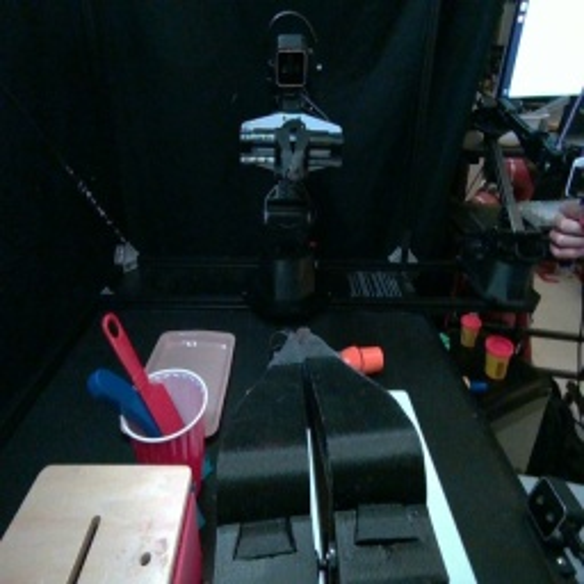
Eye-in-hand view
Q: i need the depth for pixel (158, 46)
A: about 0.745 m
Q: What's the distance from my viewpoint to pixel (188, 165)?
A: about 0.832 m
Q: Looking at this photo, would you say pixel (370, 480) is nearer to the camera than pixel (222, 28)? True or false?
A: true
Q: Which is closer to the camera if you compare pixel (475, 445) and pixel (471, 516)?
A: pixel (471, 516)
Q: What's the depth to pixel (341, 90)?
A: about 0.770 m
